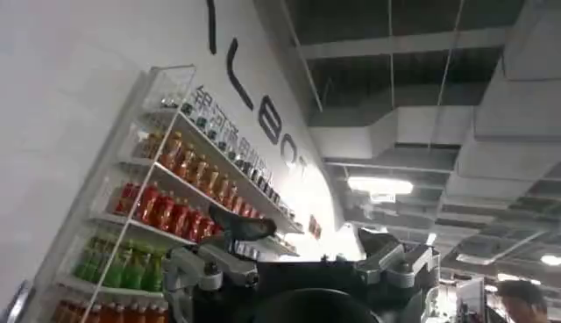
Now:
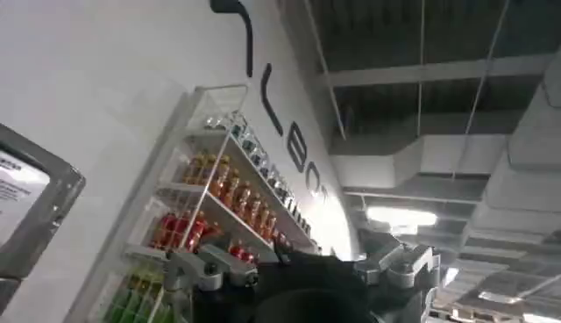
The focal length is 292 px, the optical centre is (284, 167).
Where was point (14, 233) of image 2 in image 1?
out of view
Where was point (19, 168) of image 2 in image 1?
out of view
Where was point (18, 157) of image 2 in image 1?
out of view
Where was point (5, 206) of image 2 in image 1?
out of view
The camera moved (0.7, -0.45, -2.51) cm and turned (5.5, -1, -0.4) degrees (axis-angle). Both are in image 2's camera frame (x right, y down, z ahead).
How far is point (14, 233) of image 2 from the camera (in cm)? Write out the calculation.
In image 1: out of view, so can't triangulate
Depth by eye ≈ 29.5 cm
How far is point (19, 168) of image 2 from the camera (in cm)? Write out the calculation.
In image 1: out of view, so can't triangulate
Depth by eye ≈ 29.3 cm
